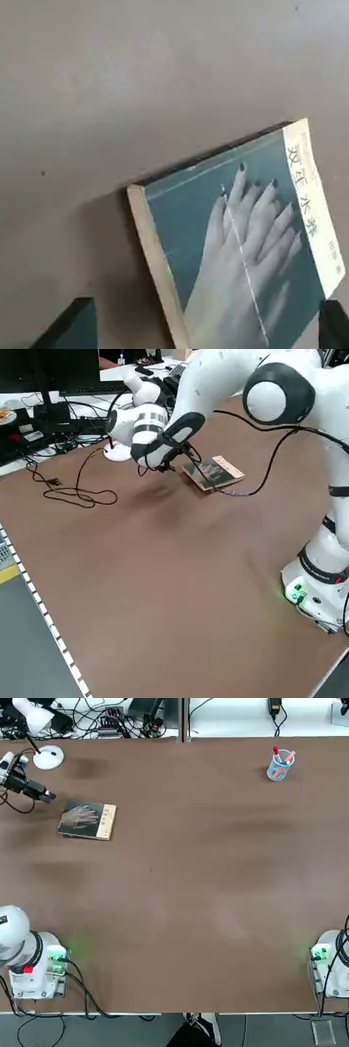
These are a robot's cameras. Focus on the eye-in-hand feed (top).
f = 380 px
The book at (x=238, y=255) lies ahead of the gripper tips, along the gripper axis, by 0.10 m.
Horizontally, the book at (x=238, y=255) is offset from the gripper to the right.
